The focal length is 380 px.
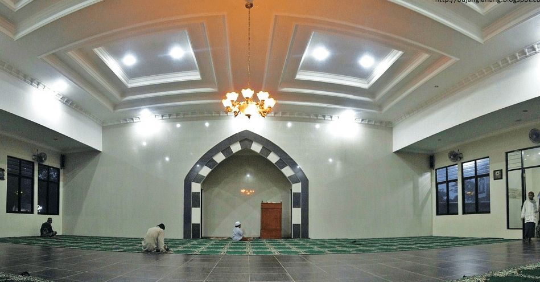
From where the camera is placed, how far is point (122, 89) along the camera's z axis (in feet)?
26.8

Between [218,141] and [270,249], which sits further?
[218,141]

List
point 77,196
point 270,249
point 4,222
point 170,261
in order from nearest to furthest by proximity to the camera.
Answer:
1. point 170,261
2. point 270,249
3. point 4,222
4. point 77,196

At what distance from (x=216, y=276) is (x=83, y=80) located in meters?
5.37

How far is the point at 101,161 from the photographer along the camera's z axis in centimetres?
972

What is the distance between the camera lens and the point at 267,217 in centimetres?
947

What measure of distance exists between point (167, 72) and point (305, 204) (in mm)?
4479

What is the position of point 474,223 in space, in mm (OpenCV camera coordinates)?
(4721, 1893, 8766)

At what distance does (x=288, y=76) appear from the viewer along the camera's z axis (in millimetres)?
7559

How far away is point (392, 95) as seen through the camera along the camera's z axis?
835cm

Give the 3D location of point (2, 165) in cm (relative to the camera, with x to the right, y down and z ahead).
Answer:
(-580, 53, 823)

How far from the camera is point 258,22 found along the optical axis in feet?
18.1

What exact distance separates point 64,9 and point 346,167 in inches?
275

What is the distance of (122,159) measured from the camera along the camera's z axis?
9.59 m

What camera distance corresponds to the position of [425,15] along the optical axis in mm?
4957

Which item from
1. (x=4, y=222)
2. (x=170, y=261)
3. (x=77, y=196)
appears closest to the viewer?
(x=170, y=261)

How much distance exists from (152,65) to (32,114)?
2.38m

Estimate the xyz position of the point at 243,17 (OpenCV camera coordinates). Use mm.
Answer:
(-372, -1755, 5391)

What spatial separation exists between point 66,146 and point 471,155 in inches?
388

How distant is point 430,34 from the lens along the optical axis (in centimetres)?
550

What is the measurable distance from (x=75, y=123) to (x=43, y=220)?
2698mm

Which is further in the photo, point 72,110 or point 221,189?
point 221,189

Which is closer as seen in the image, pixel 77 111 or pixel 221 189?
pixel 77 111
